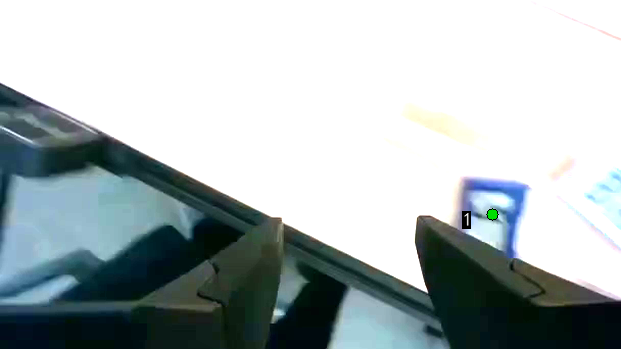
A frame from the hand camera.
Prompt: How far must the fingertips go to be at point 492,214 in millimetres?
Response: 122 mm

